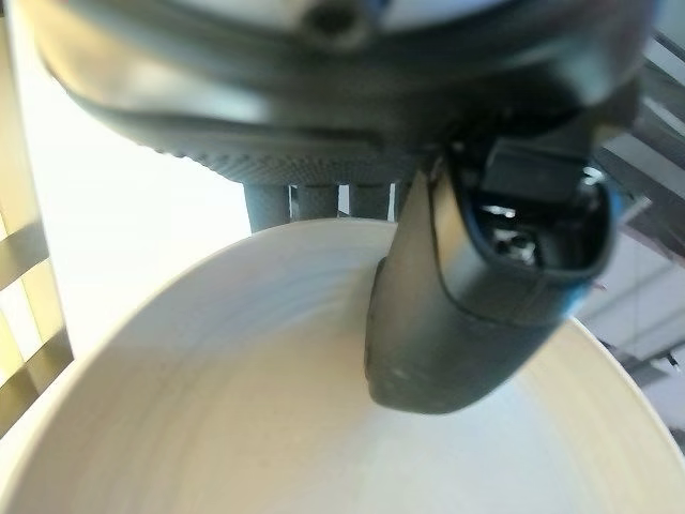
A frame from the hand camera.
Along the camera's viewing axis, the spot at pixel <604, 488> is 108 mm out.
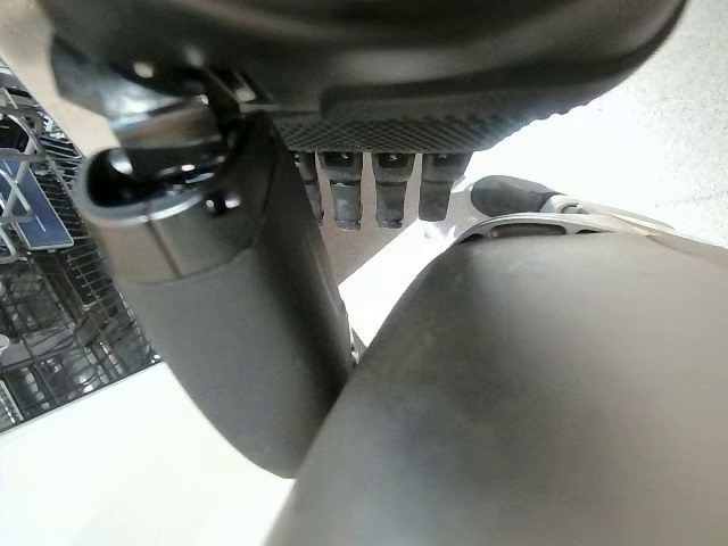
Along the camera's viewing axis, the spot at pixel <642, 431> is 63 mm out.
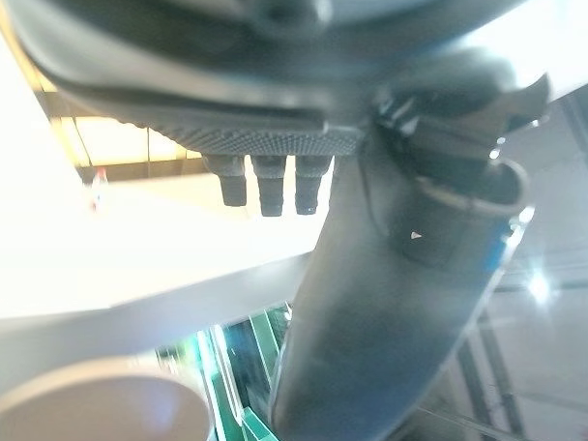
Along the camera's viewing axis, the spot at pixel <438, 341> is 70 mm out.
